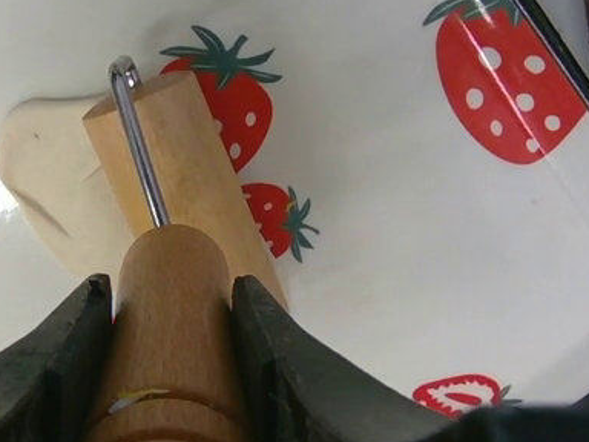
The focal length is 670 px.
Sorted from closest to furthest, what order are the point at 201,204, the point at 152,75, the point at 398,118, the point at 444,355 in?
the point at 201,204
the point at 152,75
the point at 398,118
the point at 444,355

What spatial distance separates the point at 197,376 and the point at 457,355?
21.0 cm

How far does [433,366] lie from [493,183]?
80mm

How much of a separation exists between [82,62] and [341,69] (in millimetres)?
94

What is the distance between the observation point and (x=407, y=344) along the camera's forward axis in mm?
288

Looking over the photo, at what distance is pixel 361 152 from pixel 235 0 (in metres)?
0.07

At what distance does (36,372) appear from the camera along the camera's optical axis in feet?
0.28

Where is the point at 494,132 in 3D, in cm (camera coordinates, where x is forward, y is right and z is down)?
(26.9, 7.4, -3.4)

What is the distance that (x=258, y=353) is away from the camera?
0.11 metres

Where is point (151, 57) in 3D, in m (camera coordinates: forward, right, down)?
(0.232, -0.051, -0.059)

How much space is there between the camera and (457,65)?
0.849 feet

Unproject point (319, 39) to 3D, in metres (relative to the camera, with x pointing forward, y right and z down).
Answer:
(0.245, 0.008, -0.066)

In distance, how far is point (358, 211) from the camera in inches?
10.49

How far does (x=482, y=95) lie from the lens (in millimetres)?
264

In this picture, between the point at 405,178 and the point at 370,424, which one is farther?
the point at 405,178

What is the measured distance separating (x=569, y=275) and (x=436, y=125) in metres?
0.09

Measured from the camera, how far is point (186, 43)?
0.766 feet

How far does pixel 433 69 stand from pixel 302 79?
4.9cm

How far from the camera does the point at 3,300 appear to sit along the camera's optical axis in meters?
0.24

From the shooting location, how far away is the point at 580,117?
269 mm

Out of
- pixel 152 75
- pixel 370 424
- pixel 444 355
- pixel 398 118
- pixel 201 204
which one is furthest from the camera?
pixel 444 355

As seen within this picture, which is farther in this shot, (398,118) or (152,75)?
(398,118)

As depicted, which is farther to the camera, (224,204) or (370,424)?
(224,204)
